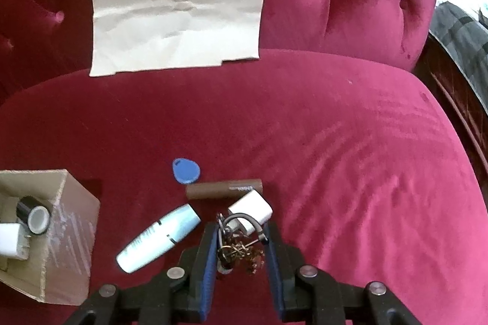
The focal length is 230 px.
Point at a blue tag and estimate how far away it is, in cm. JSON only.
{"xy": [186, 171], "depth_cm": 24.0}
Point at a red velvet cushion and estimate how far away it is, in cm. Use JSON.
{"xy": [363, 166], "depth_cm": 25.3}
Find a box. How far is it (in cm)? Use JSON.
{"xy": [61, 276], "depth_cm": 13.4}
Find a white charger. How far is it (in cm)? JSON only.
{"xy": [250, 204], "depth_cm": 20.0}
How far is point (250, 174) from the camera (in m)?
0.24
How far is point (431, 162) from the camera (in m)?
0.26
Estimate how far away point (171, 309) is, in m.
0.06
